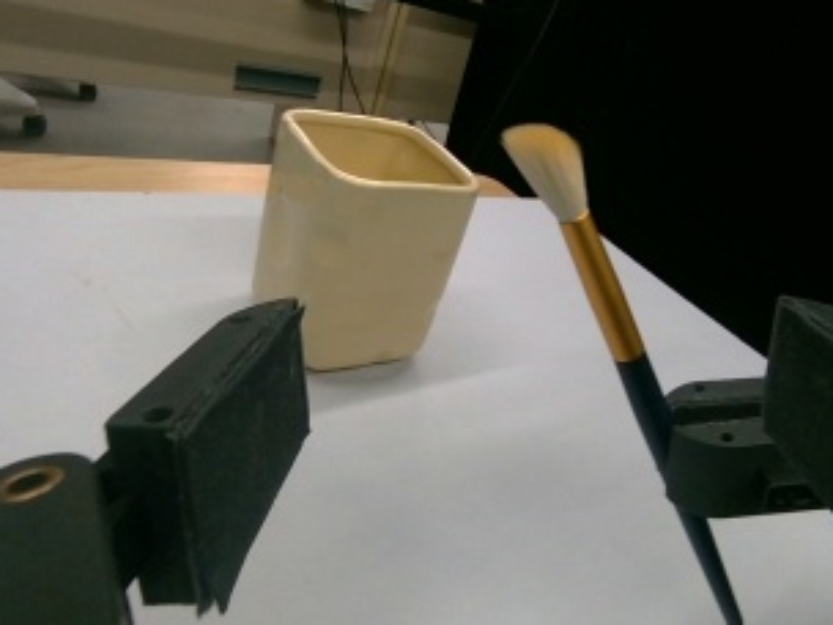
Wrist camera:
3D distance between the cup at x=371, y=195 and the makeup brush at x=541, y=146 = 14.4 centimeters.
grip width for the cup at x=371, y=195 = 9.4 centimeters.
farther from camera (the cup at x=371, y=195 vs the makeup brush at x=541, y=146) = The cup.
